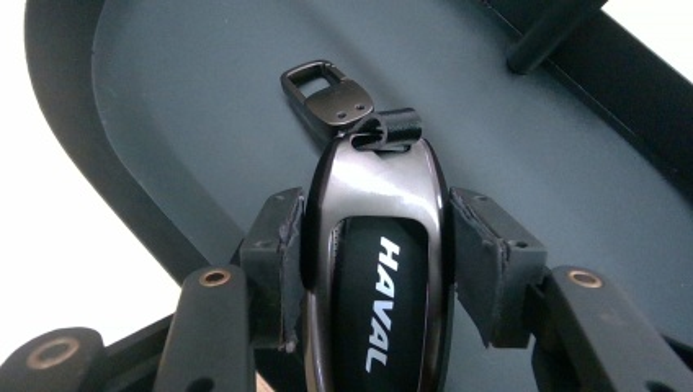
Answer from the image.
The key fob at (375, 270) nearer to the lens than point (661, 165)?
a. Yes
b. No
a
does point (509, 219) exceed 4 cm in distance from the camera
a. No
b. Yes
b
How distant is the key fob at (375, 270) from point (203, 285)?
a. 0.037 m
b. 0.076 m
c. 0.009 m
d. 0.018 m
a
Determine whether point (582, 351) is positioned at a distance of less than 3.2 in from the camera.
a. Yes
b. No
a
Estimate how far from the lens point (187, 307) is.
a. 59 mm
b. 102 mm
a
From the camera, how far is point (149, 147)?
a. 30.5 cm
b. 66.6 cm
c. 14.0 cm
c
